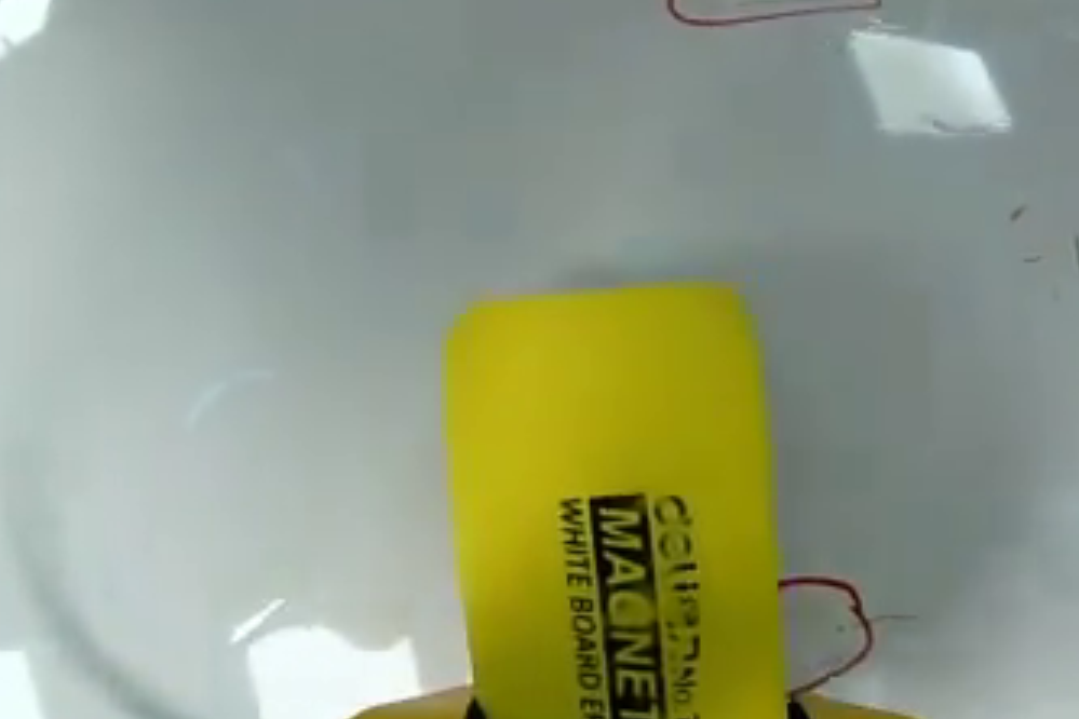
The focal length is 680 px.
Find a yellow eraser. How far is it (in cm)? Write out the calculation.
Pixel: (610, 458)
Edges: (469, 624), (776, 604)
Apparent span = sqrt((776 - 469)**2 + (624 - 604)**2) = 308 px
Actual span ~ 4.5 cm
Depth = focal length * actual span / apparent span = 680 * 4.5 / 308 = 9.9 cm
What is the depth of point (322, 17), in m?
0.15
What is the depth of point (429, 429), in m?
0.14
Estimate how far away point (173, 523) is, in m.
0.13
